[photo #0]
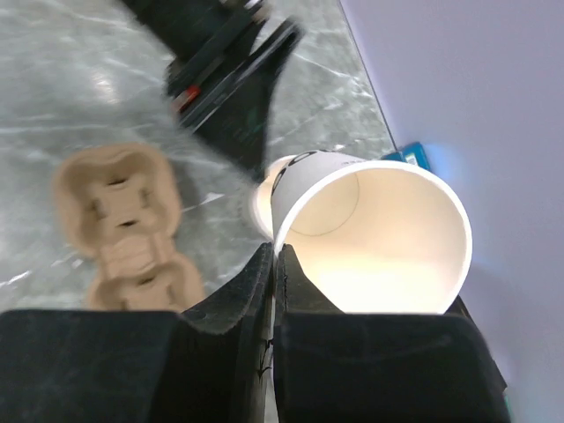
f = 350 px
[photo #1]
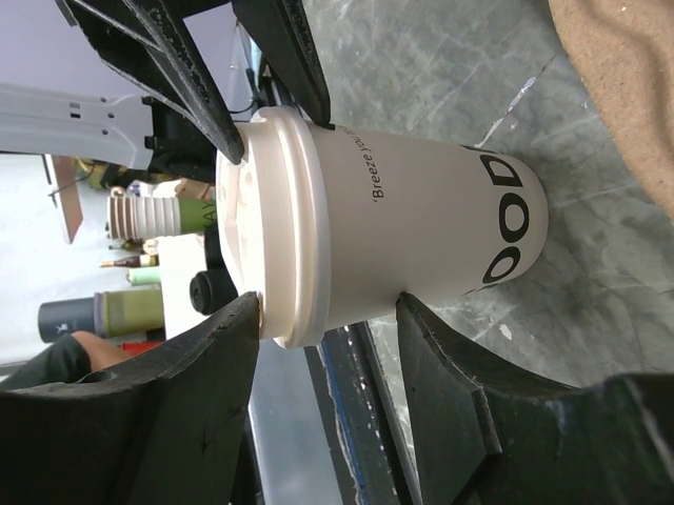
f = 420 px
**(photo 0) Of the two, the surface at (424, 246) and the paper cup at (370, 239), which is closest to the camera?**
The surface at (424, 246).

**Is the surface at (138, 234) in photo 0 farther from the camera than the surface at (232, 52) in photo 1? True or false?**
False.

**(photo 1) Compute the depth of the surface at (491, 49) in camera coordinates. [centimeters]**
19.6 centimetres.

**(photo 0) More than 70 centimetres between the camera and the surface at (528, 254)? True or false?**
False.

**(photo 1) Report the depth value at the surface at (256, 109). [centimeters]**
55.8 centimetres.

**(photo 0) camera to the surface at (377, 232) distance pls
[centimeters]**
20.3 centimetres.

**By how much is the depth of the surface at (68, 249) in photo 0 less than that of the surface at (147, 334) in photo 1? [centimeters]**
209.0 centimetres.

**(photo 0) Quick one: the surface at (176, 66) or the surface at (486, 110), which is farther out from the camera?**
The surface at (486, 110).

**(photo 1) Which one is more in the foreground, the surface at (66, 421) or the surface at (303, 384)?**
The surface at (66, 421).

